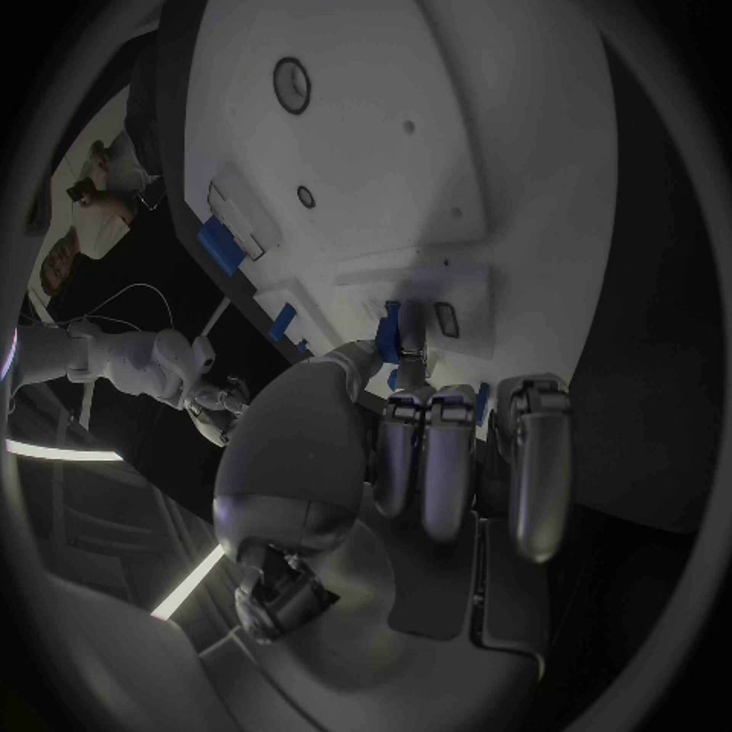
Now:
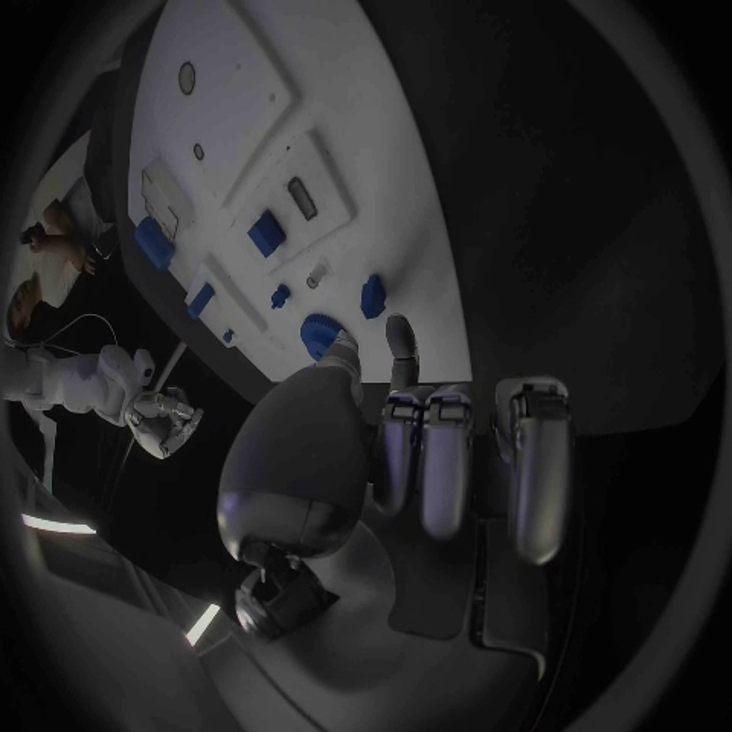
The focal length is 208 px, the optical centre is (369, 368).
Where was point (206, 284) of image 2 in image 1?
[288, 304]
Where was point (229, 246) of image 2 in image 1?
[326, 287]
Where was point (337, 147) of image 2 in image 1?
[504, 299]
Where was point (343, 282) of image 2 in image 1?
[453, 374]
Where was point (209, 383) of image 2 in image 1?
[255, 337]
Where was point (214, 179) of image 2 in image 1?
[326, 237]
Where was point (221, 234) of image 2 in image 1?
[318, 274]
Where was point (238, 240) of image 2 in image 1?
[345, 299]
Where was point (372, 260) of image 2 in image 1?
[490, 378]
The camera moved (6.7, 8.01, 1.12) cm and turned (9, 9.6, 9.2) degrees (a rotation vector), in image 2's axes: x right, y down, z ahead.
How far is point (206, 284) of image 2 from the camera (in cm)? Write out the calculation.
In image 1: (288, 304)
Lens distortion: too large to triangulate
Depth by eye ≈ 20.5 cm
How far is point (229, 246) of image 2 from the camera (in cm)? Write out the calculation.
In image 1: (326, 287)
Lens distortion: too large to triangulate
Depth by eye ≈ 17.3 cm
